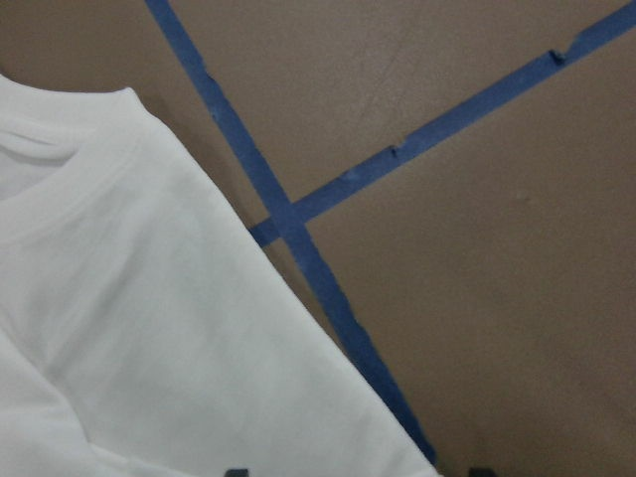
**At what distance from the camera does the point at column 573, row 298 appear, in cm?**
Estimated at 15.4 centimetres.

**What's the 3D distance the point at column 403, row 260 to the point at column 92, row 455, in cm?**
~13.3 centimetres

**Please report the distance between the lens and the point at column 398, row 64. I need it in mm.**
About 195 millimetres.

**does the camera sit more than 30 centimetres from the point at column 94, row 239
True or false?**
False

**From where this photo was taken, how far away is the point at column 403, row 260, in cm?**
Approximately 16.9 centimetres.

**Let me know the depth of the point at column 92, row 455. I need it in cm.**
I'd say 16.5 centimetres.

